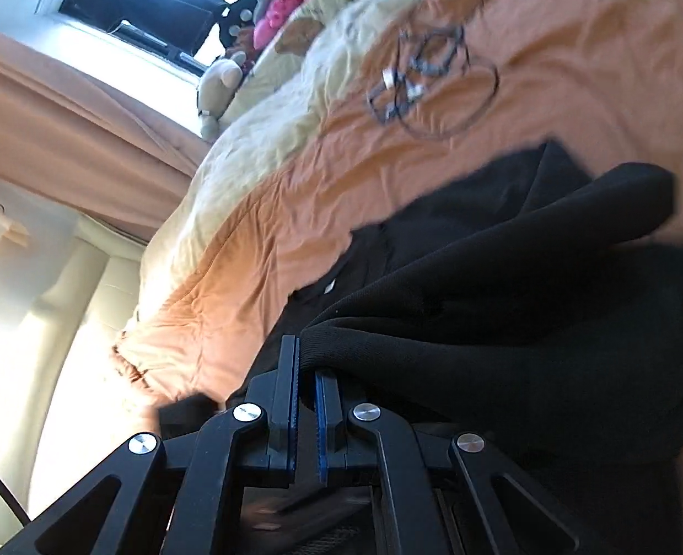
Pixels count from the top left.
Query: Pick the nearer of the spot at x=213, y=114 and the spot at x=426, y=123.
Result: the spot at x=426, y=123
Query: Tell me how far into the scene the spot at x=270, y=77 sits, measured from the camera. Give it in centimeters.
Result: roughly 115.0 cm
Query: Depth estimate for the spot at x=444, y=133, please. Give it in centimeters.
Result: roughly 37.9 cm
